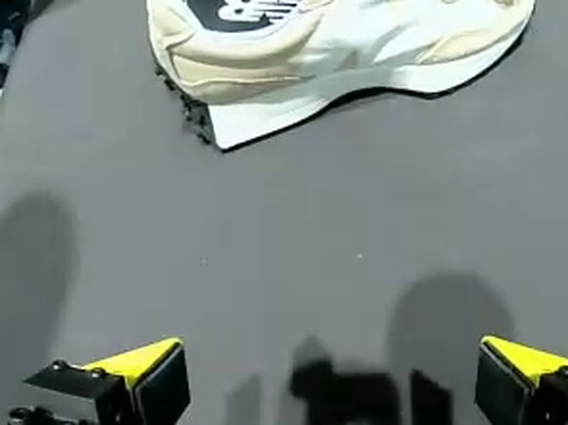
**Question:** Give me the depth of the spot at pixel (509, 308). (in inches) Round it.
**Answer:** That's 8 in.

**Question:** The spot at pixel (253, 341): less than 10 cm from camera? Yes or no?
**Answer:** no

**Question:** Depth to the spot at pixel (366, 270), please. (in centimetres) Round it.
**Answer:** Approximately 24 cm.

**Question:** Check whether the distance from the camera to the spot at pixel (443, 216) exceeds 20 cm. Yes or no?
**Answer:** yes

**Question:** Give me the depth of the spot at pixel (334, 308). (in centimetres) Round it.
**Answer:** The camera is 23 cm from the spot at pixel (334, 308).

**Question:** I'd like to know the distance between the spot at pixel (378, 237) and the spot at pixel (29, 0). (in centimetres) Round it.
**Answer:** Approximately 150 cm.

